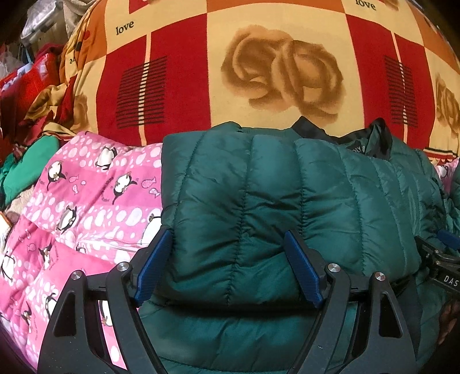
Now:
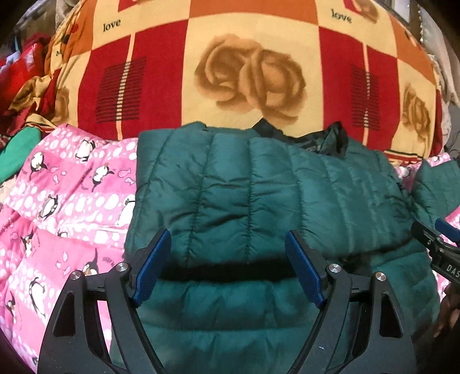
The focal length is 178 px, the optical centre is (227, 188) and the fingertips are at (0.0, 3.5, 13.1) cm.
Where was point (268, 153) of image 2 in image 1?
[318, 158]
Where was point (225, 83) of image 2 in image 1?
[257, 79]
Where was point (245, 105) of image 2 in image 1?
[280, 102]
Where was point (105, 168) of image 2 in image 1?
[127, 178]
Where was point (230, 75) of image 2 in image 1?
[261, 70]
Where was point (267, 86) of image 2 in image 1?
[302, 81]
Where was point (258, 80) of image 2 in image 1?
[292, 74]
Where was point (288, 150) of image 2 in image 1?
[339, 152]
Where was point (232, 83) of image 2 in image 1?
[264, 78]
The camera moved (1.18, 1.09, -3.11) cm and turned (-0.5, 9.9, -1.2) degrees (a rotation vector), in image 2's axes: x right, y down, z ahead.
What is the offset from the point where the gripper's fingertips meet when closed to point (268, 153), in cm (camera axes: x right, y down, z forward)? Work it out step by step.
Same point in image 1: (318, 158)
Lens distortion: too large to triangulate
Depth by eye: about 19.6 cm
Right of the camera: about 4.6 cm
Down from the camera: about -4.0 cm
From the fingertips = (right, down, depth) - fingertips = (4.6, -4.0, 19.6) - (0.0, 3.5, 13.1) = (4.6, -7.5, 6.5) cm
Between the fingers? no
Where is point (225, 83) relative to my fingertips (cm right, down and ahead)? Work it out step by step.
Same point in image 1: (257, 79)
Lens distortion: too large to triangulate
Depth by eye: about 26.9 cm
Right of the camera: about -0.4 cm
Down from the camera: about -18.1 cm
From the fingertips = (right, down, depth) - fingertips = (-0.4, -18.1, 26.9) - (0.0, 3.5, 13.1) = (-0.4, -21.6, 13.8) cm
Between the fingers? no
